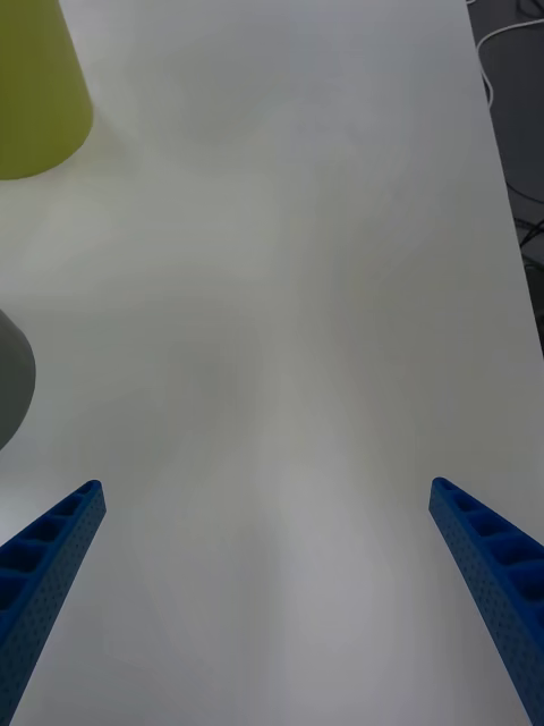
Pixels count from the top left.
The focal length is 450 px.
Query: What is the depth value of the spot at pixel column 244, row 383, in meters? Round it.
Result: 0.37 meters
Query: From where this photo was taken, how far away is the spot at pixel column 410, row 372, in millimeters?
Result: 374 millimeters
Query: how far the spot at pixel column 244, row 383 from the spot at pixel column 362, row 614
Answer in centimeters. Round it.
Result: 19 centimeters
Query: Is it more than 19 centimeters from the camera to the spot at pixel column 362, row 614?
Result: Yes
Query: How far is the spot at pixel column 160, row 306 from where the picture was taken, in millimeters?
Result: 401 millimeters
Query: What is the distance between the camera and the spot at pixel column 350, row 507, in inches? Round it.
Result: 13 inches
